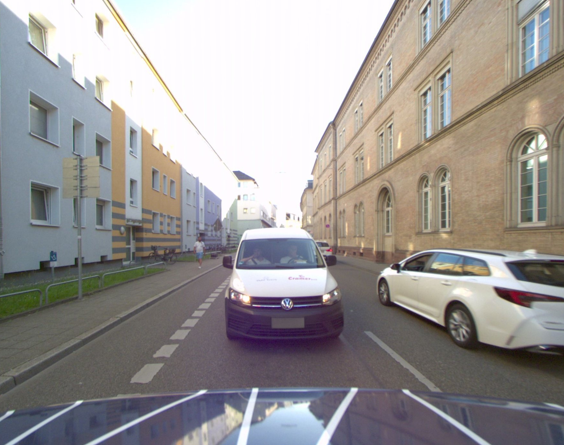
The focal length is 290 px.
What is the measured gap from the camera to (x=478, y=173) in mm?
10709

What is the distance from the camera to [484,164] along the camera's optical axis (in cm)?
1045

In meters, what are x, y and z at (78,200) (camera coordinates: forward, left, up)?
(6.67, 4.93, 0.53)

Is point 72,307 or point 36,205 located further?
point 36,205

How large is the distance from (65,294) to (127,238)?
8.15m

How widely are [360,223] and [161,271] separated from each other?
52.9 feet

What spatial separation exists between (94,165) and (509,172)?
11.5m

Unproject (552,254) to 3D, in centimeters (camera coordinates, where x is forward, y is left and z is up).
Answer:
(797, -669, -84)

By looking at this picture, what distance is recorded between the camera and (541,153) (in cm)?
886

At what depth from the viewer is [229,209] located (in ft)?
145

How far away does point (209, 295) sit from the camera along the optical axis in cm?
862

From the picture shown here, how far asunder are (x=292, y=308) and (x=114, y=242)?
1226 cm

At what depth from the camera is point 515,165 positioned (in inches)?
369

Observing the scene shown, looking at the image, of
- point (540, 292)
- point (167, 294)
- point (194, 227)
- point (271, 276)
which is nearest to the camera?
point (540, 292)

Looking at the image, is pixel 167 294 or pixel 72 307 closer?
pixel 72 307

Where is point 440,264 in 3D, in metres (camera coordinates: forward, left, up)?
(5.40, -2.75, -0.75)

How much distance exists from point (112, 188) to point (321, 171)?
3075 centimetres

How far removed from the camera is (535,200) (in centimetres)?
879

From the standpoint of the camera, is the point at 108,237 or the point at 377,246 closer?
the point at 108,237

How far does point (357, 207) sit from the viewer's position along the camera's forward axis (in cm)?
2529

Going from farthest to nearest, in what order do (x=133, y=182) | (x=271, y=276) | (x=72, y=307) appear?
(x=133, y=182) > (x=72, y=307) > (x=271, y=276)

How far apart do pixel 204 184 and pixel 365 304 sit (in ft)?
85.3

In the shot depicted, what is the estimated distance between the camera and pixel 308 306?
12.6 feet
